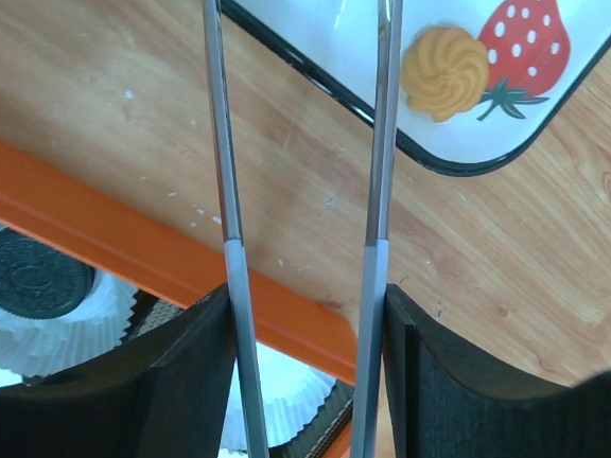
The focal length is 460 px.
**Suppose a sheet of paper hides the photo's left half. Would most of the golden round cookie be hidden?**
no

**Which side of centre, left or right, is the only one the golden round cookie is present in?**
right

**With columns numbered from the right edge, is the column shift that would bring the white strawberry tray @ x=545, y=27 to the centre negative or positive?**
positive

